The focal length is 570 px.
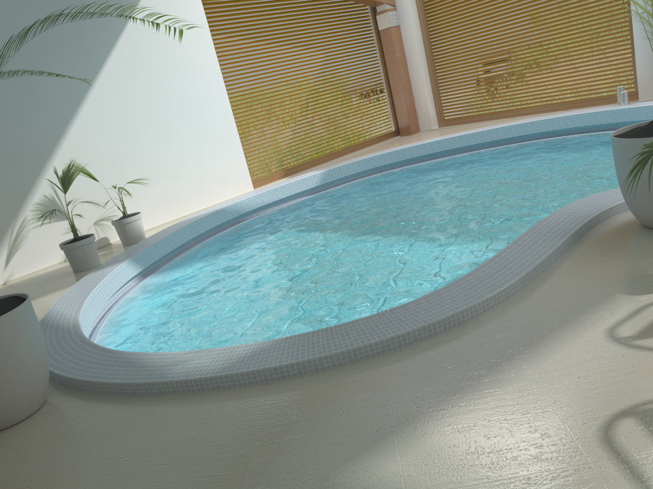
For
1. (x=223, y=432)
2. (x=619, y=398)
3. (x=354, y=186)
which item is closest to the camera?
(x=619, y=398)

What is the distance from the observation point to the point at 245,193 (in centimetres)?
948

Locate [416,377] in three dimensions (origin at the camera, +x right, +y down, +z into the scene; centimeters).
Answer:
(43, 64, 269)

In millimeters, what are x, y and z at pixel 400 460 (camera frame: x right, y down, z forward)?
(280, 824, 2153)

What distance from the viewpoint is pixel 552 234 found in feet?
12.7

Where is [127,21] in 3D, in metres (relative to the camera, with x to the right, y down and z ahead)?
(-2.83, -3.16, 8.03)

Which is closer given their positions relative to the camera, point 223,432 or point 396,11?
point 223,432

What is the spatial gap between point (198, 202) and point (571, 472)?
25.3 feet

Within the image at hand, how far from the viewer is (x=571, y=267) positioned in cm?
348

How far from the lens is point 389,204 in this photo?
7451mm

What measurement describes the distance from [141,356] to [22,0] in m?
5.84

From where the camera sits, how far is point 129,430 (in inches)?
113

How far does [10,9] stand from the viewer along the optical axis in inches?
277

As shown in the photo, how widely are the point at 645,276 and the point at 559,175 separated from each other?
12.8ft

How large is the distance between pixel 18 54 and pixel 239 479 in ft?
22.5

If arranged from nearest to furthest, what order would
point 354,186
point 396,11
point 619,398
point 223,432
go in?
1. point 619,398
2. point 223,432
3. point 354,186
4. point 396,11

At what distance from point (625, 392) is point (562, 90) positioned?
9105 millimetres

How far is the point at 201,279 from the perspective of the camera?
6126 millimetres

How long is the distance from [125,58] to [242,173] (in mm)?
2494

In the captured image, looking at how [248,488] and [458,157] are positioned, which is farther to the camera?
[458,157]

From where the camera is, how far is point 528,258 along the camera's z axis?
357cm

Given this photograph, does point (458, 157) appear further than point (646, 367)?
Yes

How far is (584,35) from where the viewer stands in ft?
31.2
